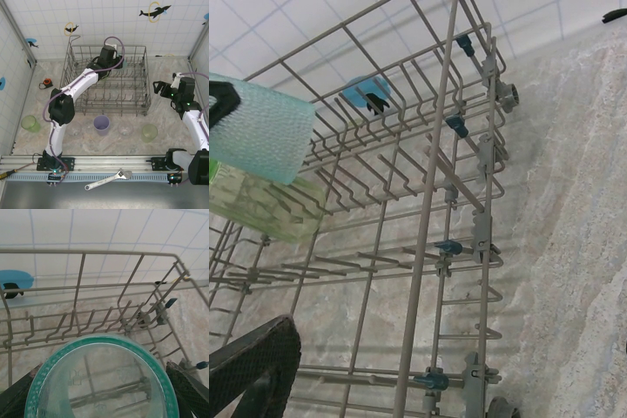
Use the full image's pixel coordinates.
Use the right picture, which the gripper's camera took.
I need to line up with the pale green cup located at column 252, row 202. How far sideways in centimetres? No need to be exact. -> From here, 22 centimeters to the left.
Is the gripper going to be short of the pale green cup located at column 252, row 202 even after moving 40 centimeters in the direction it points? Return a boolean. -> false
